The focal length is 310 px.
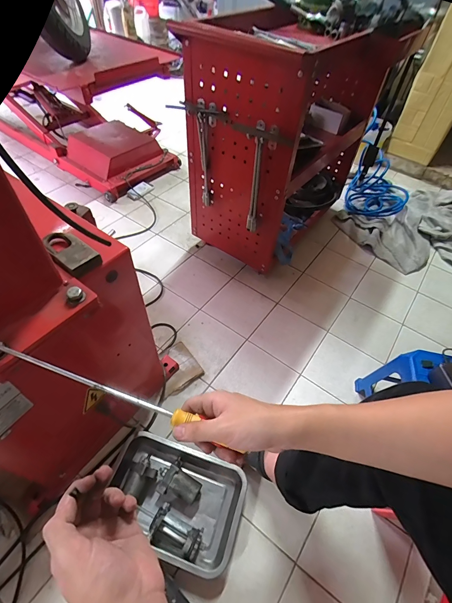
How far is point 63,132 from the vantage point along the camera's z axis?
1804 mm

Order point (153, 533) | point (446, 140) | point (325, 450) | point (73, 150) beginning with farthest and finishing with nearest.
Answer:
point (446, 140) → point (73, 150) → point (153, 533) → point (325, 450)

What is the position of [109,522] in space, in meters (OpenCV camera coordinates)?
(-0.110, 0.209, 0.292)

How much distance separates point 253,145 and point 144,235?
2.321 feet

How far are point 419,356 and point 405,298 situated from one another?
22.16 inches

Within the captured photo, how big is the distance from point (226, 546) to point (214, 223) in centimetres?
95.3

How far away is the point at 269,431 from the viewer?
30.3 cm

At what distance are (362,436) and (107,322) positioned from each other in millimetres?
786

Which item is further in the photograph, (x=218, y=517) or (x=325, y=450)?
(x=218, y=517)

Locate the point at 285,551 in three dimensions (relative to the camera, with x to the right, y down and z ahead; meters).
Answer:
(0.133, 0.561, 0.692)

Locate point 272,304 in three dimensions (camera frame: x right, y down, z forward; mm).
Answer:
(171, 12, 1140)

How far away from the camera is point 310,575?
0.668 m

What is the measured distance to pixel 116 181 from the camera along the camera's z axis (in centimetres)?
149.1

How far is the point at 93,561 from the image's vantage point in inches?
9.07

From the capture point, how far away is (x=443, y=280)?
131.1 cm

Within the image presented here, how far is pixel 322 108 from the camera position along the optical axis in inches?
48.66

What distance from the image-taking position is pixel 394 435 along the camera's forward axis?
0.999 feet

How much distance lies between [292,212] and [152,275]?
63.7 cm

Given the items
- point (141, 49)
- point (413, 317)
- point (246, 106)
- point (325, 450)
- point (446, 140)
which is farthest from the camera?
point (446, 140)

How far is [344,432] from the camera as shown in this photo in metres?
0.311

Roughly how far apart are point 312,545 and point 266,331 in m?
0.582

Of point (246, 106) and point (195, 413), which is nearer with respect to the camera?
point (195, 413)

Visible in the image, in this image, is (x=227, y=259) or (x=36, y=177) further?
(x=36, y=177)
